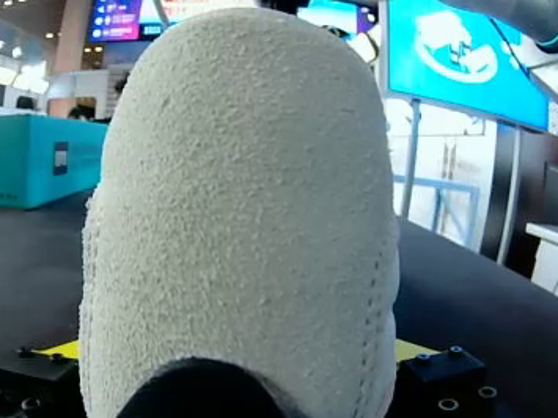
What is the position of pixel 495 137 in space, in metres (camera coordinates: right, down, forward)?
(1.348, -0.431, 1.702)

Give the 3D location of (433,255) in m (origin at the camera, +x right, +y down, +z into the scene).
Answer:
(0.199, 0.059, 0.394)

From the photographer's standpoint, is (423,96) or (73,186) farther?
(423,96)

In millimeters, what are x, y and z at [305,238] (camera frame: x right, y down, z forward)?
(4, 5, 55)

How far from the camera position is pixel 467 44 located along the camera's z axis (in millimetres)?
1364

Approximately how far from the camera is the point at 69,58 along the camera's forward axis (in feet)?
16.92

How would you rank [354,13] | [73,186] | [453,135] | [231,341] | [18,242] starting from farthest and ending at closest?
[354,13] > [453,135] > [73,186] > [18,242] > [231,341]

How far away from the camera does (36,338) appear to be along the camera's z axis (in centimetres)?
13.4

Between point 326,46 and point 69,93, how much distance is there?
633.7cm

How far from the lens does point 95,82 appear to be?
491.6 cm

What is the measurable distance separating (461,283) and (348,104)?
12.22 inches

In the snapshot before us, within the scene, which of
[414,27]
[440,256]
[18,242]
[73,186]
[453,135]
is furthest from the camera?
[453,135]

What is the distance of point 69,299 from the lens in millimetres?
185

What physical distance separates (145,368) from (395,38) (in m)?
1.70

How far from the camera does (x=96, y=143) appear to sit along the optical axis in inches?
24.31

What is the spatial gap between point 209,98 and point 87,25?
7.52 m

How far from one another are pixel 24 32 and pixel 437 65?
7503 millimetres

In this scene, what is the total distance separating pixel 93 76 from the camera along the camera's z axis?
497.5 centimetres

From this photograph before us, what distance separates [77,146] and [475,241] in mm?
2257

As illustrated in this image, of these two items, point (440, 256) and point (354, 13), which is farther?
point (354, 13)

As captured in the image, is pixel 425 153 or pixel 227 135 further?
pixel 425 153

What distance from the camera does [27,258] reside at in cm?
22.9

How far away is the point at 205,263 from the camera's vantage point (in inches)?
2.06
